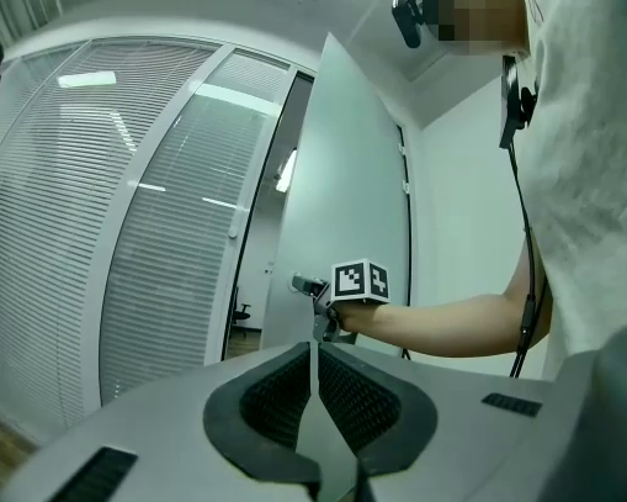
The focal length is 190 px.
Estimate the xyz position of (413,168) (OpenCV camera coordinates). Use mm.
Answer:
(668, -555, 1106)

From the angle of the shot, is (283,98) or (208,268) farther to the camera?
(283,98)

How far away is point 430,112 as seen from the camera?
1.228m

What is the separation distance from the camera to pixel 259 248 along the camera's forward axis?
3.854m

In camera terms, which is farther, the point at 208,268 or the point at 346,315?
the point at 208,268

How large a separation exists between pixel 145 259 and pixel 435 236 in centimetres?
142.7

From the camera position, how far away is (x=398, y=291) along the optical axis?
2.864 ft

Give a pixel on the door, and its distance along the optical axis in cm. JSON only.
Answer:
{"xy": [343, 174], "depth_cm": 84.2}

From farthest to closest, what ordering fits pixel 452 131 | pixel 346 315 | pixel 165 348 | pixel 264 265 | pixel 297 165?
1. pixel 264 265
2. pixel 452 131
3. pixel 297 165
4. pixel 165 348
5. pixel 346 315

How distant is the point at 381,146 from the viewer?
3.430ft

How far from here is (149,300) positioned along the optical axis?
0.462 m

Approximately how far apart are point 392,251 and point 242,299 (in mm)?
3335

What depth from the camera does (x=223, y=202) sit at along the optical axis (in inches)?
23.70

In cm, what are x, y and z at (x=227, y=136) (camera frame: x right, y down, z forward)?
(-34.9, -46.7, 64.9)

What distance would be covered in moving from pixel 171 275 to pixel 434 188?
1.506m

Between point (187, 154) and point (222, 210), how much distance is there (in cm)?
27.5

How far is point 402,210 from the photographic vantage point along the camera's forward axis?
39.23 inches

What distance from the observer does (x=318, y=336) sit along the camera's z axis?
0.345m
